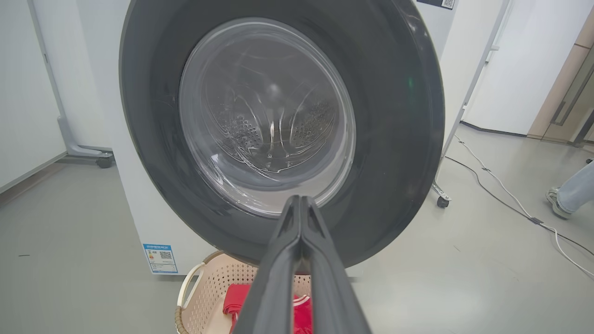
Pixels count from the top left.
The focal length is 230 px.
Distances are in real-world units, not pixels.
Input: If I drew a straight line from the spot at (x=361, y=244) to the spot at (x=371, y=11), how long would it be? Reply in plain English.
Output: They're about 262 millimetres apart.
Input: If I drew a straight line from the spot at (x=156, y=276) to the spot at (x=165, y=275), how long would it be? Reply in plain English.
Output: They're about 21 millimetres apart.
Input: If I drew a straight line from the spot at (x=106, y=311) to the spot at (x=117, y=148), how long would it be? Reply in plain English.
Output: They're about 338 millimetres apart.
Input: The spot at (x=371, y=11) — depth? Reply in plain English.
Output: Estimated at 213 millimetres.
